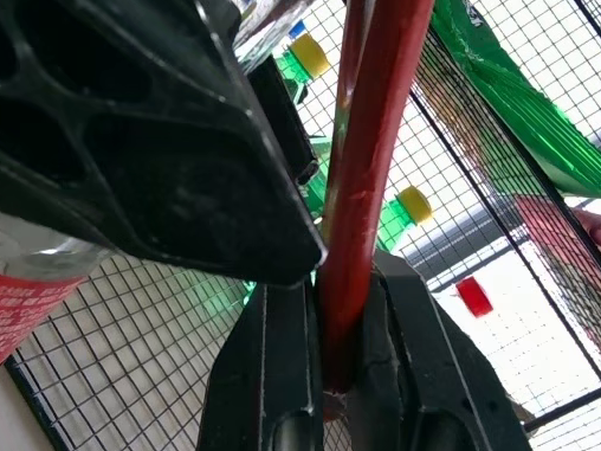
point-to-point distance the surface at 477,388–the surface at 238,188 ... 0.041 meters
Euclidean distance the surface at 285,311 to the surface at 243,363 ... 0.011 meters
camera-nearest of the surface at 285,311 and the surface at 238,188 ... the surface at 238,188
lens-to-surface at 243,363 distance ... 0.066 meters
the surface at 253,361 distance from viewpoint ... 0.066 meters
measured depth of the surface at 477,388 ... 0.063 meters
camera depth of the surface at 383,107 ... 0.060 meters
